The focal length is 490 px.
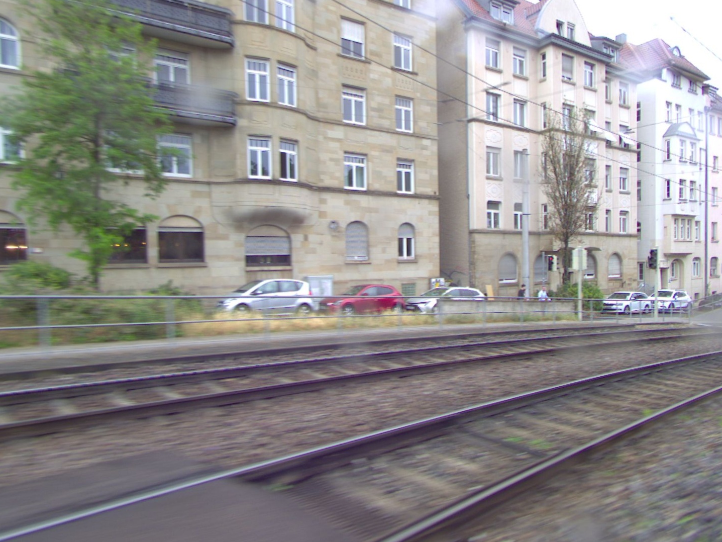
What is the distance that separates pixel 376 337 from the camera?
1200 centimetres

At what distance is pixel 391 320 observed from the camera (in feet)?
51.7

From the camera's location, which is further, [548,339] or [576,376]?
[548,339]

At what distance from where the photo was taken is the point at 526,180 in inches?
1340

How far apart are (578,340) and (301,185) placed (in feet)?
45.4

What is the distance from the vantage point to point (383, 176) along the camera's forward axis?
2725 cm

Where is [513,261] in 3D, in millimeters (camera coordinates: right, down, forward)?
(10253, -629, 33565)

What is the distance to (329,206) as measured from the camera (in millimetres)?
25323

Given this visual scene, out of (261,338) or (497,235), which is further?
(497,235)

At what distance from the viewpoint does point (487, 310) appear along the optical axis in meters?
18.7

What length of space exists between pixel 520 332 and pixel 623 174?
106 feet

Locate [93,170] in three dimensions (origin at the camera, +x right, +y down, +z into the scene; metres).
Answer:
(-8.47, -3.05, 15.45)

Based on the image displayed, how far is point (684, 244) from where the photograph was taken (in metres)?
45.5

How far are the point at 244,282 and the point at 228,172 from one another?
4844 millimetres

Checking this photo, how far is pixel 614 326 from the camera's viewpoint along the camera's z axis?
18.8 m

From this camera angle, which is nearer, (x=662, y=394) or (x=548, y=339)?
(x=662, y=394)

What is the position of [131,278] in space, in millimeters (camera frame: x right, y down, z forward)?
(-9419, 297, 20018)

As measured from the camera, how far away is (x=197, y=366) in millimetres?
8263

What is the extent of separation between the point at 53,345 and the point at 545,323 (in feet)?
50.6

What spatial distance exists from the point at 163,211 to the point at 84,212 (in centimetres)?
493

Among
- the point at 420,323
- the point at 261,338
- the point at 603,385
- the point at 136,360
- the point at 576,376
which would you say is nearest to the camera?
the point at 136,360

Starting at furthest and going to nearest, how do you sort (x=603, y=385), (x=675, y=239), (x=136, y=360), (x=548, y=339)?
1. (x=675, y=239)
2. (x=548, y=339)
3. (x=603, y=385)
4. (x=136, y=360)

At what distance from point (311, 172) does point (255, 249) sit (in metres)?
4.70
